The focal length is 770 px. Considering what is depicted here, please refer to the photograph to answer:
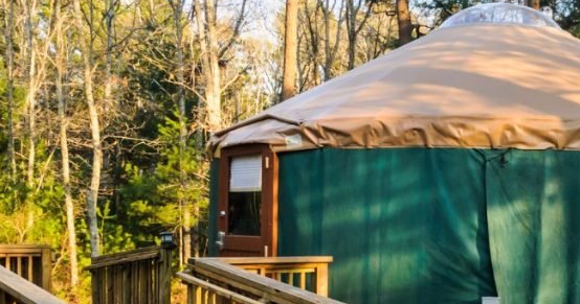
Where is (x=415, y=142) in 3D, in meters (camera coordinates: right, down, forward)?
(0.84, -0.06, 5.11)

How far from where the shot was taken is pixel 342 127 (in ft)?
17.3

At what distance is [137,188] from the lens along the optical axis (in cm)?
1565

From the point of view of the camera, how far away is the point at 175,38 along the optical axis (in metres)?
18.0

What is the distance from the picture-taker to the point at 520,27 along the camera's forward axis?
7.54 m

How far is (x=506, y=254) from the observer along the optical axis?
4.99m

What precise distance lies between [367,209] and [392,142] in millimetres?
483

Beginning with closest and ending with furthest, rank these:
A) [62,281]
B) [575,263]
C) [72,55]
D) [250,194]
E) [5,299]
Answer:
1. [5,299]
2. [575,263]
3. [250,194]
4. [62,281]
5. [72,55]

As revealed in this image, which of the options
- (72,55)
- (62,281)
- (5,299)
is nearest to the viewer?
(5,299)

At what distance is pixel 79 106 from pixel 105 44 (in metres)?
1.85

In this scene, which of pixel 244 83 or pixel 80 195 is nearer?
pixel 80 195

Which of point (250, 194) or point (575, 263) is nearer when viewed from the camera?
point (575, 263)

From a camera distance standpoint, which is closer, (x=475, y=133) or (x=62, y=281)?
(x=475, y=133)

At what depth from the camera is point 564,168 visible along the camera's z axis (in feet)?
16.5

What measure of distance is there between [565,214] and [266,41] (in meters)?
18.3

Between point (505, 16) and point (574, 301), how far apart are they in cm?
372

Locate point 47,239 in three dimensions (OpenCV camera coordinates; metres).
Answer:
(-4.46, 1.63, 14.80)

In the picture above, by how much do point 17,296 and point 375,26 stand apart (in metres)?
23.1

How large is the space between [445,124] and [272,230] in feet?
4.96

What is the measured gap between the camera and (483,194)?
16.5ft

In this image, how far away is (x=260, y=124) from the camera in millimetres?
6107

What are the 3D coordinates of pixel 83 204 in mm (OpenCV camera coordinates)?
(-4335, 1104, 16804)

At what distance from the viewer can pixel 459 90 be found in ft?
18.3
